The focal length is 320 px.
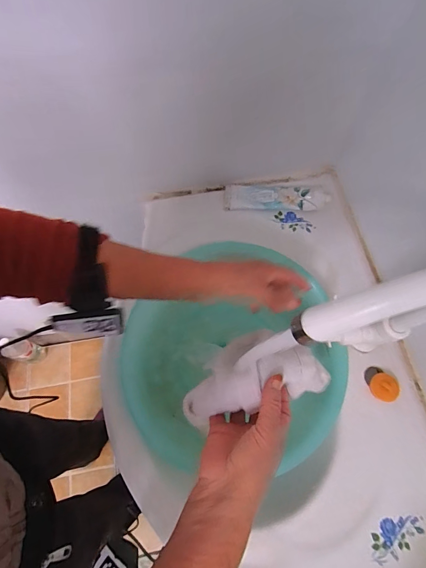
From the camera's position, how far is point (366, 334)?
40.8cm

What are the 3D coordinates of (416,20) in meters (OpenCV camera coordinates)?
(0.244, -0.315, 0.381)

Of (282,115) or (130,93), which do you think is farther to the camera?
(282,115)

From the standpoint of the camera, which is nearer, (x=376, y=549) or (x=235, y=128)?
(x=376, y=549)

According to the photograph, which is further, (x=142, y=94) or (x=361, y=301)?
(x=142, y=94)

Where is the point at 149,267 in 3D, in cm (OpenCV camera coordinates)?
(-6.6, -1.7, 33.0)

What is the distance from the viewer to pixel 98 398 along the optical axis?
122.1 cm

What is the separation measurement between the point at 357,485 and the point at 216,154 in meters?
0.530

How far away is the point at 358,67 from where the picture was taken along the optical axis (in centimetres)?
43.1

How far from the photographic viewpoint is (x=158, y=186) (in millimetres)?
581

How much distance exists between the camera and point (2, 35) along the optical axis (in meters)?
0.309

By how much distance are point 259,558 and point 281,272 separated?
339 mm

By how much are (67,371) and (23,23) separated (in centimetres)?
119.1

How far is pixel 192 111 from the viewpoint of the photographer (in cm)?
46.0

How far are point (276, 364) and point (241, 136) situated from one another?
369 mm

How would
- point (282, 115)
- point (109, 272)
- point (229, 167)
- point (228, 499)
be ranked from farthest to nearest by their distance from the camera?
point (229, 167)
point (282, 115)
point (109, 272)
point (228, 499)

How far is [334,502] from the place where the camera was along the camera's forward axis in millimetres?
403

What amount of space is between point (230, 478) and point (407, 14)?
53.9 centimetres

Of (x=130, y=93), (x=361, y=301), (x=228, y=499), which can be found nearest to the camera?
(x=361, y=301)

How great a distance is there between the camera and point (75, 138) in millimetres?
468

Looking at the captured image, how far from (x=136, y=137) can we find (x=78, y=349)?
1.037 m

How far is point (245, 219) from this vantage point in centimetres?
55.9

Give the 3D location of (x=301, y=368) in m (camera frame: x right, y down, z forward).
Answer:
(0.098, 0.093, 0.353)
